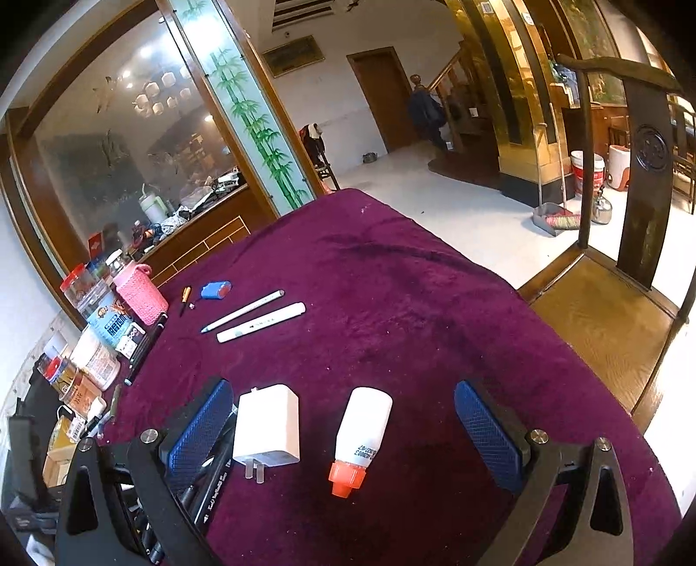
- closer to viewer the pink knitted cup vs the point at x=540, y=256: the pink knitted cup
- the point at x=488, y=140 vs the point at x=165, y=103 nearer: the point at x=165, y=103
- white plug charger (x, y): x=268, y=429
- camera range to the person: 86.6 inches
